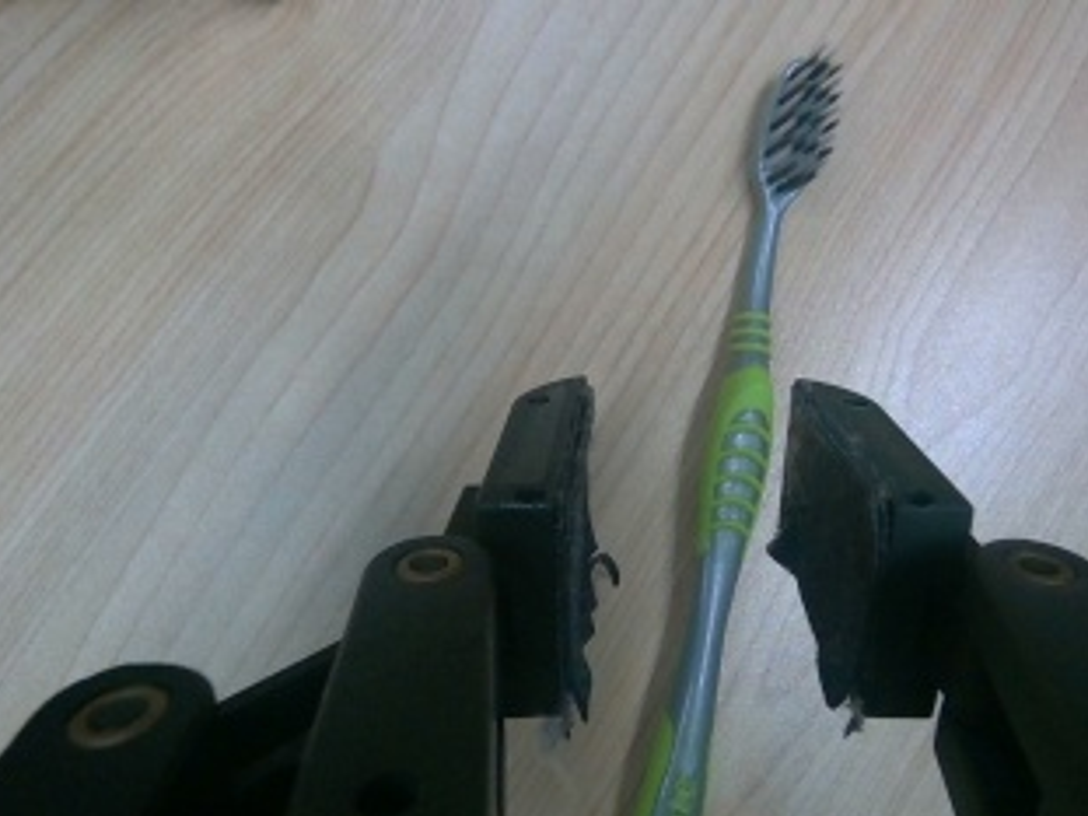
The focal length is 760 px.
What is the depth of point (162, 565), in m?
0.155
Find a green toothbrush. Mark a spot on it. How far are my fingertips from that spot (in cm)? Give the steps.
Where the fingertips would meet: pixel (684, 471), depth: about 11.4 cm
Green toothbrush: pixel (795, 120), depth: about 15.3 cm
Ahead = object depth - fingertip depth = 15.3 - 11.4 = 3.9 cm
Right of the fingertips: about 2.6 cm
Down from the fingertips: about -6.8 cm
Distance = sqrt(ahead^2 + right^2 + down^2) = sqrt(3.9^2 + 2.6^2 + (-6.8)^2) = 8.3 cm
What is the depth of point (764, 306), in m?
0.159
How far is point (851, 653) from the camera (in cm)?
8.3
